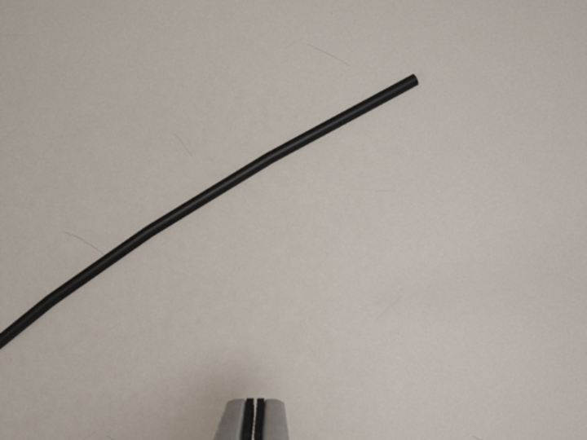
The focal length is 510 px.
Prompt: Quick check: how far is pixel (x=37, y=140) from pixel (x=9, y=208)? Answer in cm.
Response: About 3.4 cm apart.

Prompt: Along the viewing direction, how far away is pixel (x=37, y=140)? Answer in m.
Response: Somewhere near 0.239 m.

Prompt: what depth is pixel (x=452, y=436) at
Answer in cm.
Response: Its depth is about 19.8 cm.

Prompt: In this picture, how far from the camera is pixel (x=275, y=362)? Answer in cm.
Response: 20.9 cm from the camera.

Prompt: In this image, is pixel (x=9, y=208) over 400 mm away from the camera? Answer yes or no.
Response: no

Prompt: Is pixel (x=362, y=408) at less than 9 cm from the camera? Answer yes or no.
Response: no

